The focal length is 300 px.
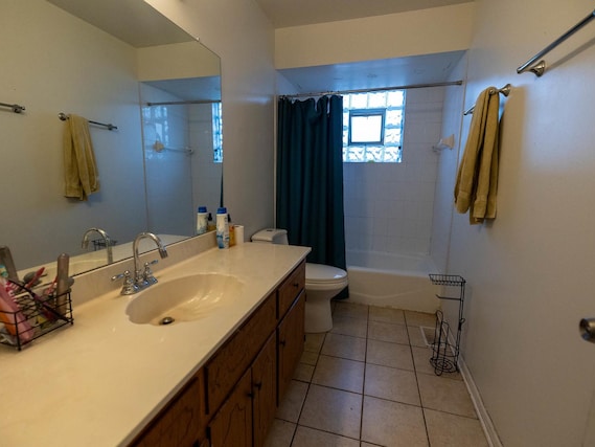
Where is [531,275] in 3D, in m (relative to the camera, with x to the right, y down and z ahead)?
(0.89, 0.20, 1.18)

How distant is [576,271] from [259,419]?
119 centimetres

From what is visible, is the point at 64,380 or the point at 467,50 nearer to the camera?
the point at 64,380

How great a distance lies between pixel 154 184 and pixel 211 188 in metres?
0.42

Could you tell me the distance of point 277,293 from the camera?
131 cm

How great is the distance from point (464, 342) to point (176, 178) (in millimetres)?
1996

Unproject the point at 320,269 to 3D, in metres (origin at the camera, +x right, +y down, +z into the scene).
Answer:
(0.17, 0.36, 2.37)

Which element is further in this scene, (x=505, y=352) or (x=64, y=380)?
(x=505, y=352)

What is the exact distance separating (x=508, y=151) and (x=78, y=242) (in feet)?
6.06

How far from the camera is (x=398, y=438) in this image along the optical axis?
144 centimetres

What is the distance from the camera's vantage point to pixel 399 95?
319cm

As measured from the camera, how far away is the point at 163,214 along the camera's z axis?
4.65ft

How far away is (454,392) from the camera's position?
1769 millimetres

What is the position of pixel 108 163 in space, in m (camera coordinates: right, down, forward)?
(-0.73, -0.23, 1.10)

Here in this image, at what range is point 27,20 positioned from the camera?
0.81 m

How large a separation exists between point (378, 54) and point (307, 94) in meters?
0.61

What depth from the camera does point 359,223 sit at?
3.48m

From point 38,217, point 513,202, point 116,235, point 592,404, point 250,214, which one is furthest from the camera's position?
point 250,214

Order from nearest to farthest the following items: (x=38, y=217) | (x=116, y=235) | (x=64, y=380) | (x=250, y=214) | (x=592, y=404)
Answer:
1. (x=64, y=380)
2. (x=592, y=404)
3. (x=38, y=217)
4. (x=116, y=235)
5. (x=250, y=214)

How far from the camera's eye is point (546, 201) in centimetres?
111

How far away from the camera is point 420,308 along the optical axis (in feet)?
8.90

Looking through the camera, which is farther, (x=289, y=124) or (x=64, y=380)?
(x=289, y=124)

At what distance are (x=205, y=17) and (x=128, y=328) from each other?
161 centimetres
